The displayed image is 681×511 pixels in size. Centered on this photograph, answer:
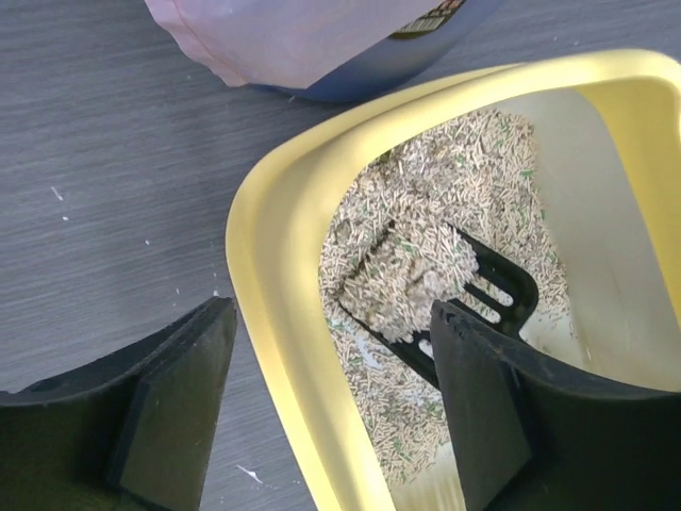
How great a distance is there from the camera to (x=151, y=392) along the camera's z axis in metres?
0.082

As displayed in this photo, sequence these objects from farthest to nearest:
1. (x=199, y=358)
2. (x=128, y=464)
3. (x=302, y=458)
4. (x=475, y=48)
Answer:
(x=475, y=48) → (x=302, y=458) → (x=199, y=358) → (x=128, y=464)

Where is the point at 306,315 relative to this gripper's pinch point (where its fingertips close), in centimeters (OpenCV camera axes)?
(-1.1, 0.6, 2.7)

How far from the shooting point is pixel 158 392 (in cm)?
8.6

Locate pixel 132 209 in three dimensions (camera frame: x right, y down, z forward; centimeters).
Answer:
(-14.9, -3.4, 29.5)

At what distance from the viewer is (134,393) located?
2.99 inches

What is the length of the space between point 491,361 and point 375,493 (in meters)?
0.127

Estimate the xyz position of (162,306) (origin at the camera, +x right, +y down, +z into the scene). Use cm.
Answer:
(-12.9, 3.5, 29.9)

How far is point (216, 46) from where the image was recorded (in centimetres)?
11.7

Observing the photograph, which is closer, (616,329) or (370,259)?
(370,259)

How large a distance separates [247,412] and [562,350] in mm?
271

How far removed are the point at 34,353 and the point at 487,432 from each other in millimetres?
307

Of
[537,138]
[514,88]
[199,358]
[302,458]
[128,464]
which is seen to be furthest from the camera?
[537,138]

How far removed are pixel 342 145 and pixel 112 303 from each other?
21.4cm

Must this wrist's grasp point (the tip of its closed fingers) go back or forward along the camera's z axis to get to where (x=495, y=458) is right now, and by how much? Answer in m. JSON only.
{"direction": "back", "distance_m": 0.060}

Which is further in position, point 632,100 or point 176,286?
point 176,286

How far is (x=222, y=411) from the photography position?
308 millimetres

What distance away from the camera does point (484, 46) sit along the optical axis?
353 millimetres

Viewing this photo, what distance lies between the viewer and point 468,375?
10.7 cm

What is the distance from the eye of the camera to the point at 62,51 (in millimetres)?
286

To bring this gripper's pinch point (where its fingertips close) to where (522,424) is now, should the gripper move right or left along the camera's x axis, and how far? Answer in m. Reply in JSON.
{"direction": "right", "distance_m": 0.037}

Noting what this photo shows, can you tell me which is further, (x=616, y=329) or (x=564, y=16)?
(x=564, y=16)

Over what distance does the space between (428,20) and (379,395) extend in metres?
0.258

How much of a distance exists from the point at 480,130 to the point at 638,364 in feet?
0.741

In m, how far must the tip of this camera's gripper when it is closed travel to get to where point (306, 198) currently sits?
0.046

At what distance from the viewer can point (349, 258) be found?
30.4 centimetres

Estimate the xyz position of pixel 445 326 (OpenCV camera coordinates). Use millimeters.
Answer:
(32, 21, 129)
